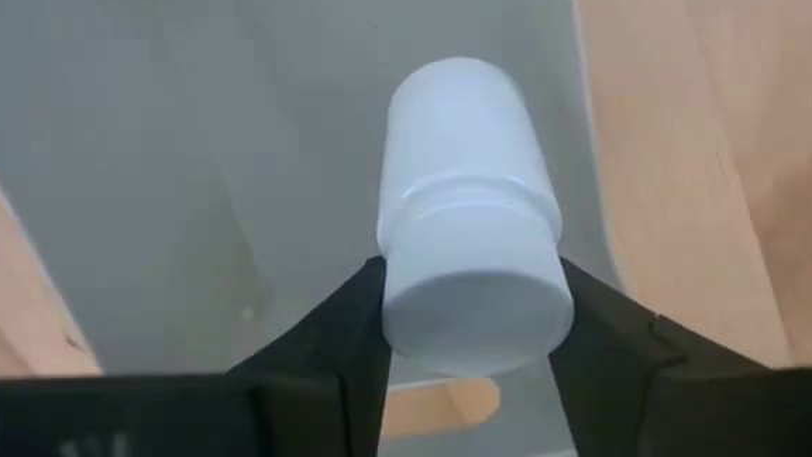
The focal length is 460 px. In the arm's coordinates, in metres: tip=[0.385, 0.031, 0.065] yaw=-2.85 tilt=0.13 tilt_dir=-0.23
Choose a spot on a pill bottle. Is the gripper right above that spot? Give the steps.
Pill bottle: at (468, 217)
Going straight down, the gripper lands at: (453, 279)
Gap right in the picture ≈ 0.003 m
Gap up in the picture ≈ 0.023 m
Picture right, in the arm's axes = (cos(yaw), sin(yaw)) = (cos(-2.85), sin(-2.85)) = (-0.958, -0.287)
Picture up, in the arm's axes = (-sin(yaw), cos(yaw)) = (0.287, -0.958)
Move = gap right * picture right + gap up * picture up = 0.003 * (-0.958, -0.287) + 0.023 * (0.287, -0.958) = (0.004, -0.023) m
Goal = tip + move = (0.385, 0.031) + (0.004, -0.023) = (0.389, 0.008) m
Length of the move = sqrt(0.004^2 + (-0.023)^2) = 0.023 m
Lined up (within 0.02 m)? 0.023 >= 0.02, so no
